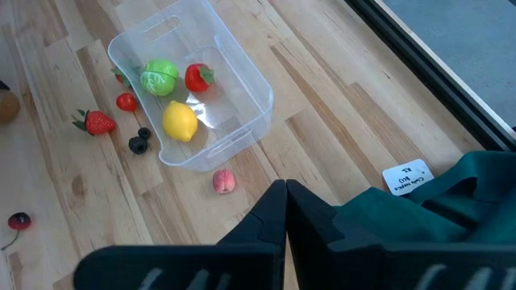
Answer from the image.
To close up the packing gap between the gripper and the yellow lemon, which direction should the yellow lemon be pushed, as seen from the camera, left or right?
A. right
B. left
A.
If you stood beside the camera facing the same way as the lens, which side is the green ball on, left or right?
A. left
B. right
A.
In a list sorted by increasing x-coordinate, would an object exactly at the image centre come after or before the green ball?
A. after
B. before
A.
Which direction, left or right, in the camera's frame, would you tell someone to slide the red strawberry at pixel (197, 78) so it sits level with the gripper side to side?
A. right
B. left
A.
